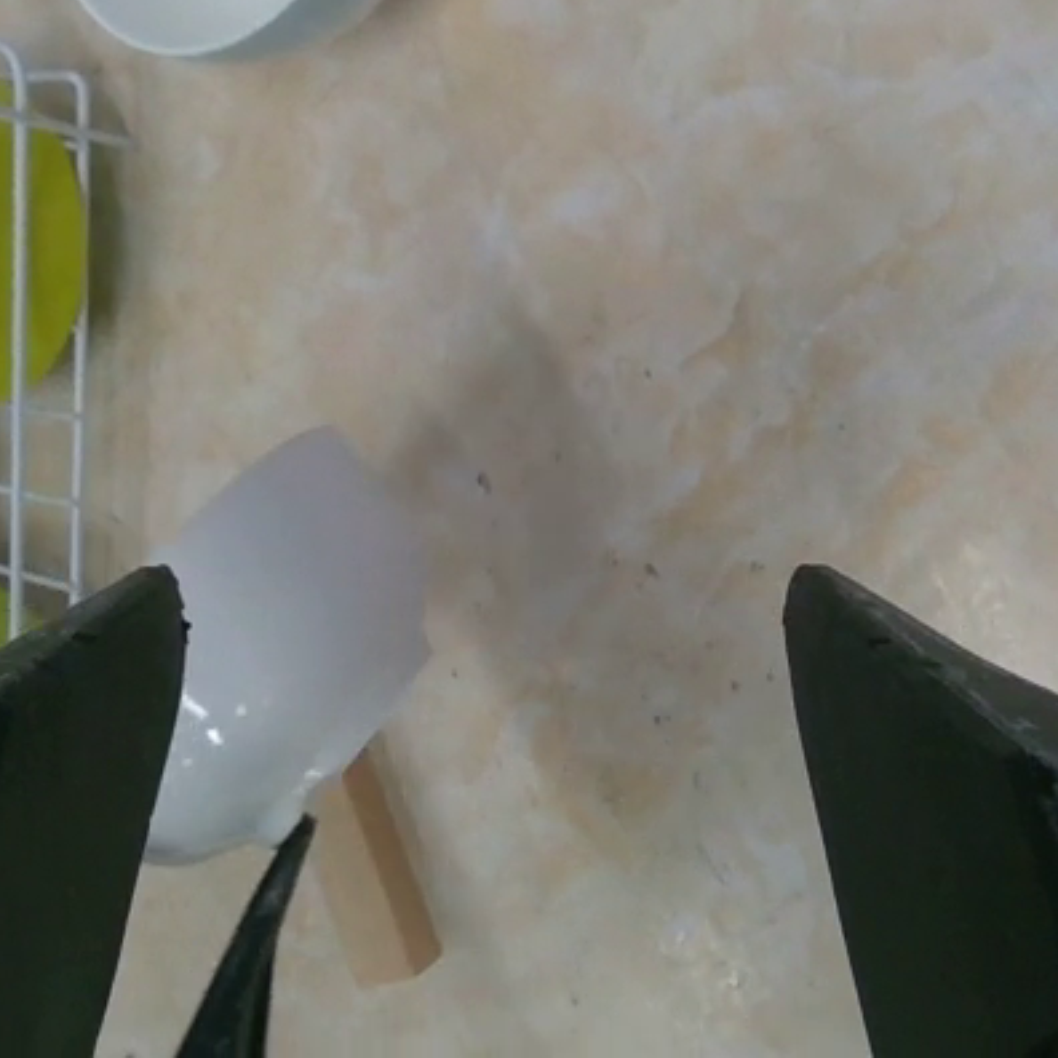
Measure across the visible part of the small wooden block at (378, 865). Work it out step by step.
True size ≈ 2.8 cm
Edges: (323, 881), (410, 856)
Size in pixels = √((410 − 323)² + (881 − 856)²) = 91 px
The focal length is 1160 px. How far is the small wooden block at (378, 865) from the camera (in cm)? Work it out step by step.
Distance from the camera = focal length × true size / size in pixels = 1160 × 2.8 / 91 = 35.7 cm
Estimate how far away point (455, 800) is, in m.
0.35
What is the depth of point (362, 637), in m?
0.24
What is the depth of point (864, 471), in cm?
28.3
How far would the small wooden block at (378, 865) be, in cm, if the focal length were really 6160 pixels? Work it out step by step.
Distance from the camera = focal length × true size / size in pixels = 6160 × 2.8 / 91 = 189.5 cm
